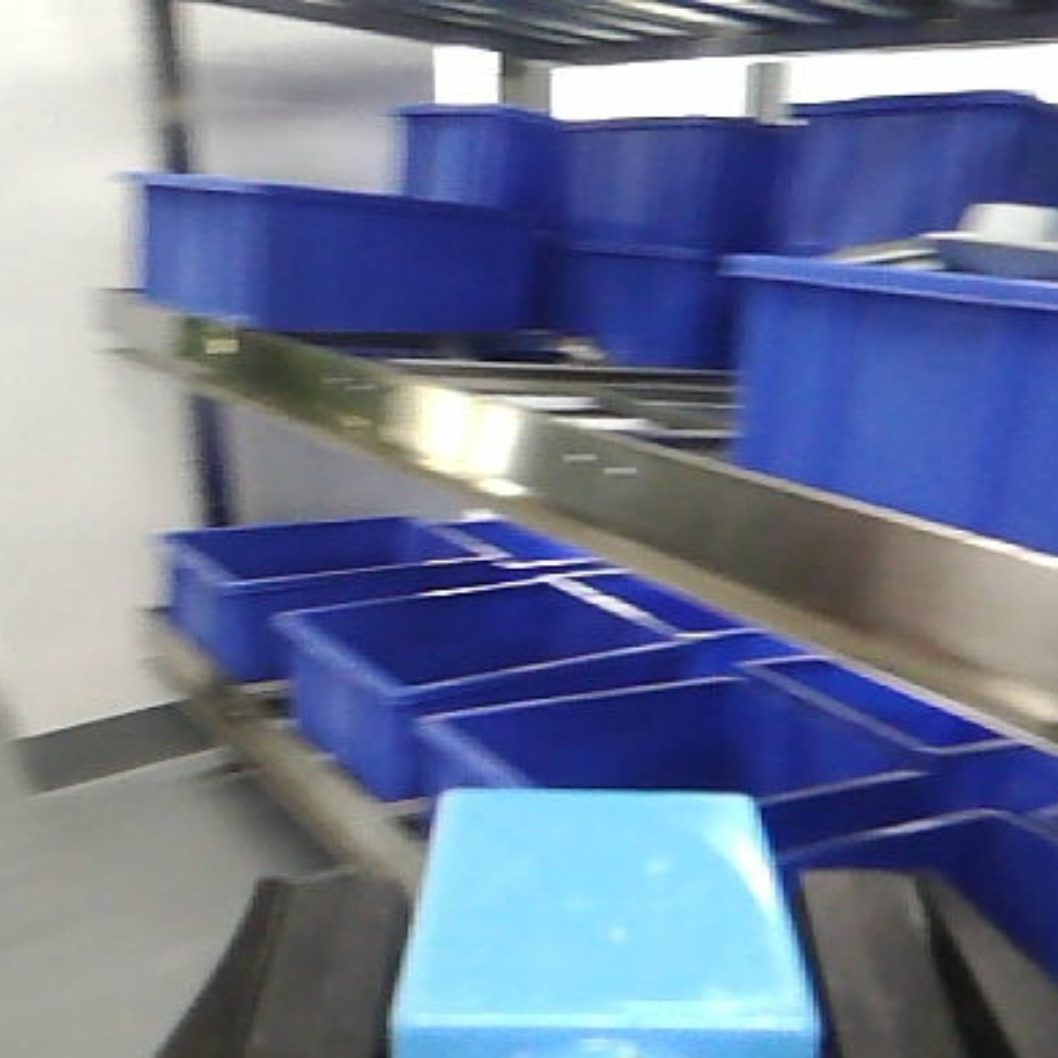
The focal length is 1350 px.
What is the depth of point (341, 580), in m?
2.031
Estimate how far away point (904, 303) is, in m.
0.883
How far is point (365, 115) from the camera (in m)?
2.245
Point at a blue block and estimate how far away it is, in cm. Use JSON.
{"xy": [607, 1032], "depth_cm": 9.4}
